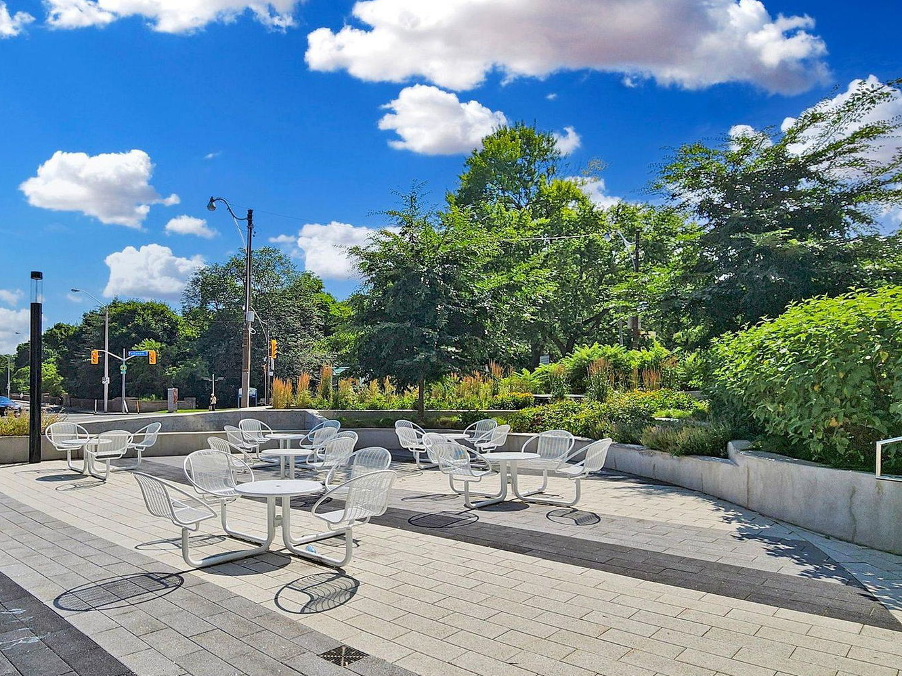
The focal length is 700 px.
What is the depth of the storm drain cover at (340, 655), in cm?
466.2
